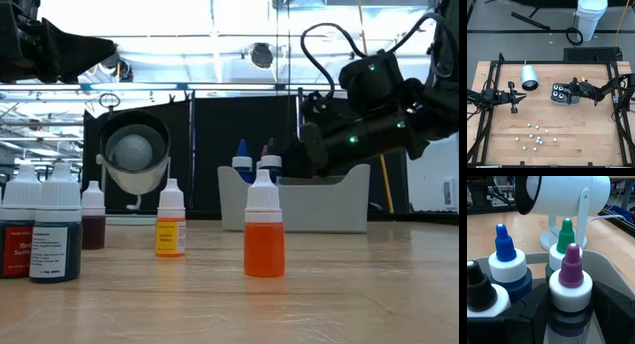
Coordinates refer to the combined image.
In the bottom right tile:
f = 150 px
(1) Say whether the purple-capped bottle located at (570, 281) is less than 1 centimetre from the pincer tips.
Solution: No.
